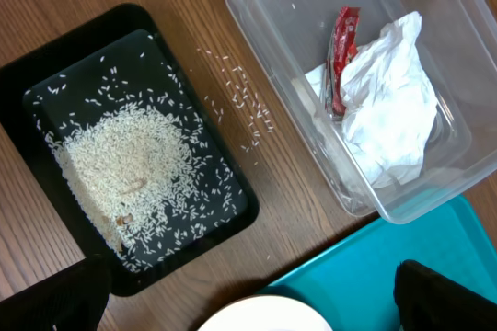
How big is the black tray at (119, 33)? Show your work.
Actual span ≈ 27.5 cm
Edges: (57, 39), (190, 260)
Span in pixels = √((190 − 57)² + (260 − 39)²) = 258 px
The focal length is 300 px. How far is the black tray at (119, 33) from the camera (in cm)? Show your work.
Distance = focal length × actual span ÷ span in pixels = 300 × 27.5 ÷ 258 = 32.0 cm
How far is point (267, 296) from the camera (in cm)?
34.5
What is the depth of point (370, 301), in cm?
37.4
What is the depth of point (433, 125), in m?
0.375
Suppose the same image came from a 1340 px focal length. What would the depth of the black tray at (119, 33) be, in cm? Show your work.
Distance = focal length × actual span ÷ span in pixels = 1340 × 27.5 ÷ 258 = 142.8 cm
